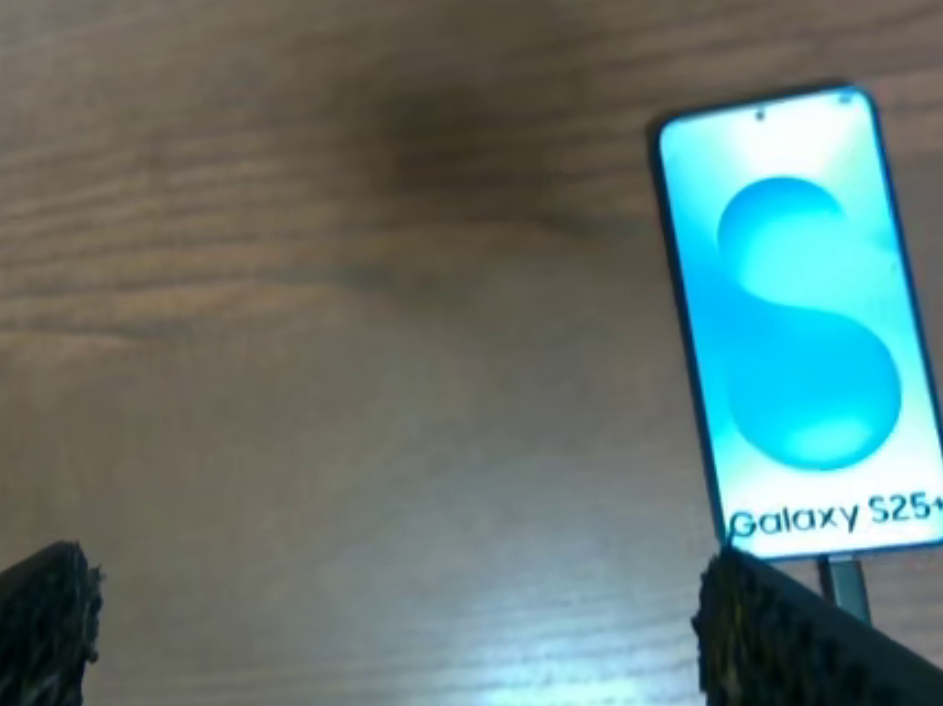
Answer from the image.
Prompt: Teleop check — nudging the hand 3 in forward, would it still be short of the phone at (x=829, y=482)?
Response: yep

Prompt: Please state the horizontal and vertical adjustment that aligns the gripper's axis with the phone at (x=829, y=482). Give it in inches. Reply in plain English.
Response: It's 6 in right and 3 in down.

